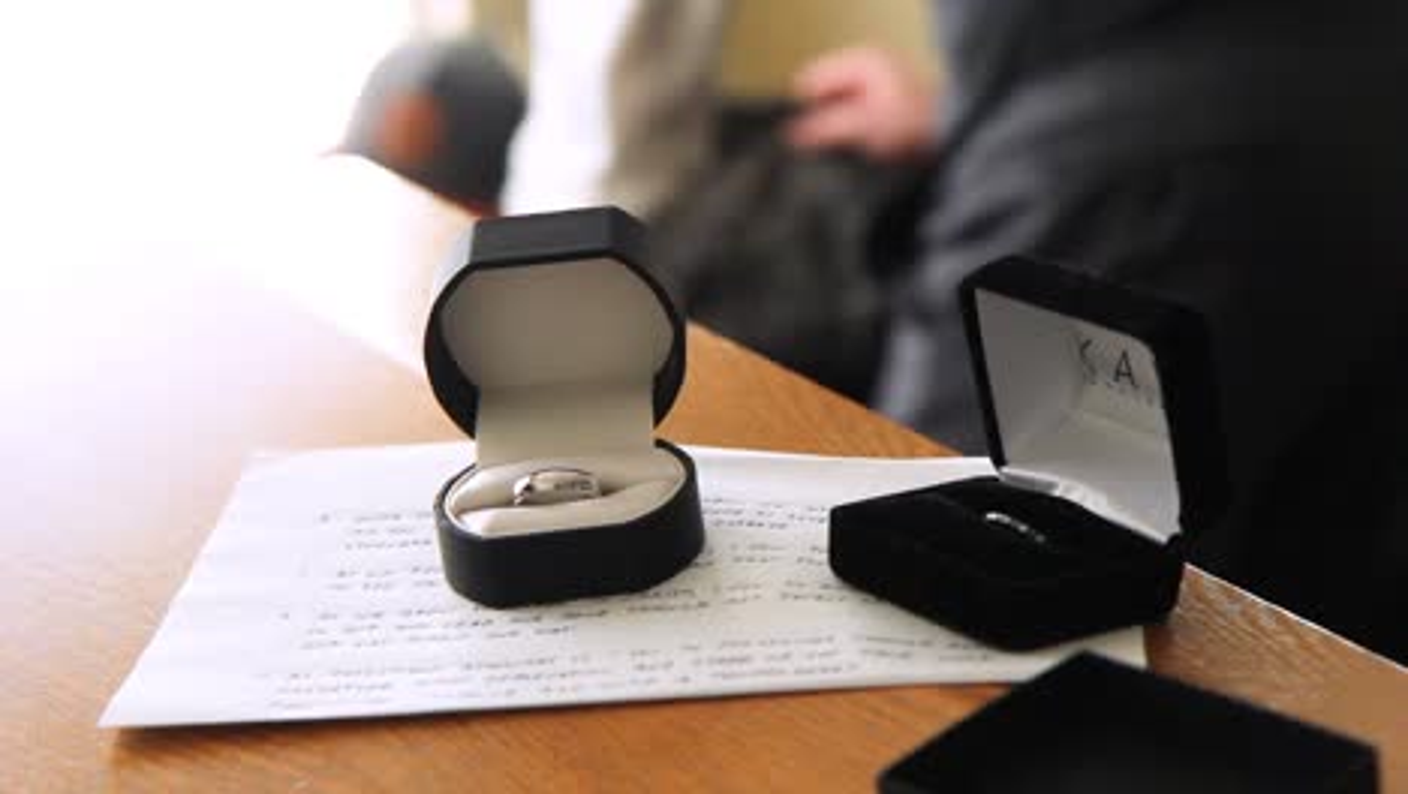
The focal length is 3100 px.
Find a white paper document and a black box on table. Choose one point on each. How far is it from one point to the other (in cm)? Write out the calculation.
White paper document: at (419, 645), depth: about 66.9 cm
Black box on table: at (1057, 467), depth: about 68.8 cm
Difference across the image: about 14.5 cm
Depth difference = 68.8 - 66.9 = 1.9 cm
Total distance = sqrt(difference across the image^2 + depth difference^2) = sqrt(14.5^2 + 1.9^2) = 14.6 cm
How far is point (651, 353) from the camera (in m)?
0.715
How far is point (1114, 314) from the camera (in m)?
0.650
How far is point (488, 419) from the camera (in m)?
0.714
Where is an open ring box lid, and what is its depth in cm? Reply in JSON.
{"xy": [561, 407], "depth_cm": 71.5}
